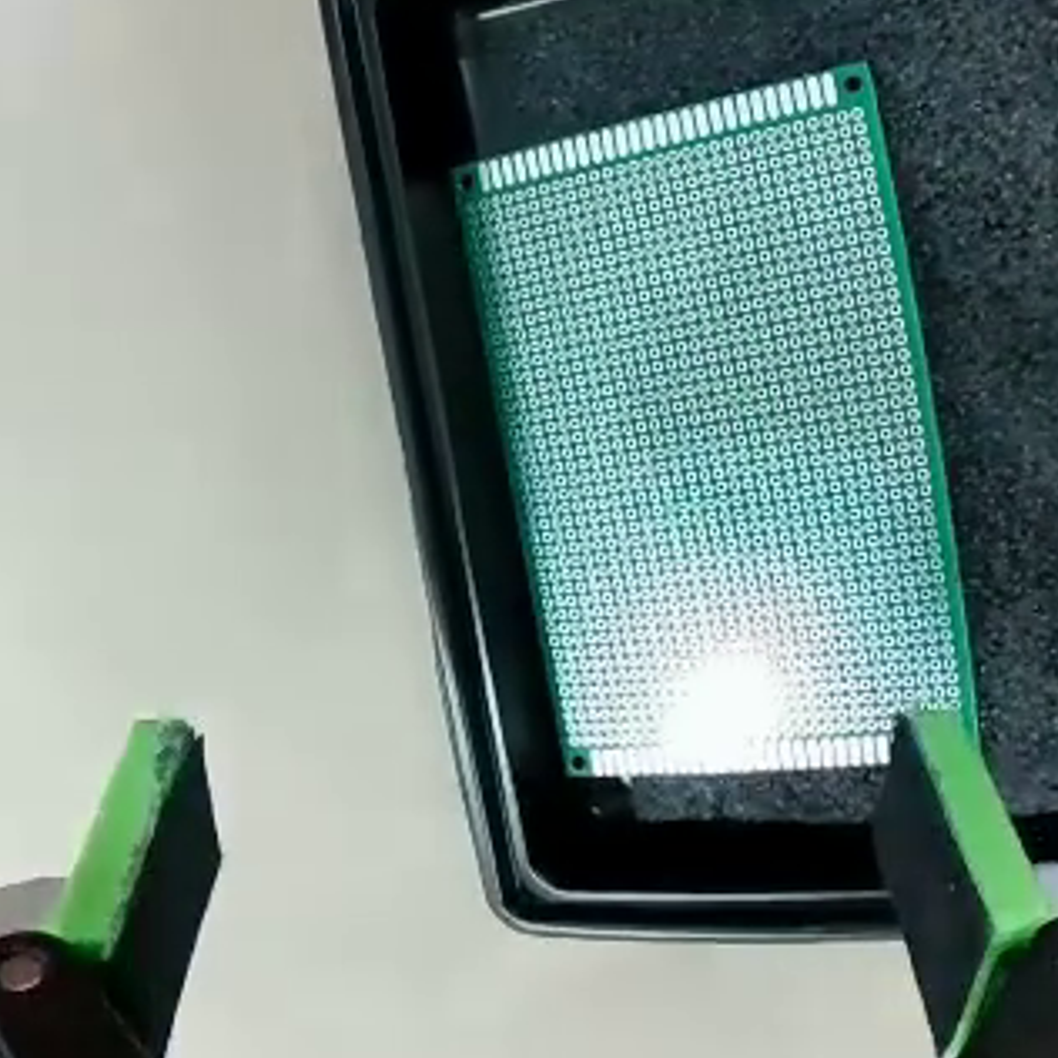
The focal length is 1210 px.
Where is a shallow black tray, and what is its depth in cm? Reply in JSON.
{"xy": [386, 18], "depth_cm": 21.1}
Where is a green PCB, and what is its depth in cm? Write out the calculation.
Position in the image: (734, 433)
Endpoints: (516, 503), (934, 424)
Apparent size = sqrt((934 - 516)^2 + (503 - 424)^2) = 425 px
Actual size: about 7.9 cm
Distance = focal length * actual size / apparent size = 1210 * 7.9 / 425 = 22.5 cm
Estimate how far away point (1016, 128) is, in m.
0.185
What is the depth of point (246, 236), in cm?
25.5
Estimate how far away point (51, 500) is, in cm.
28.8
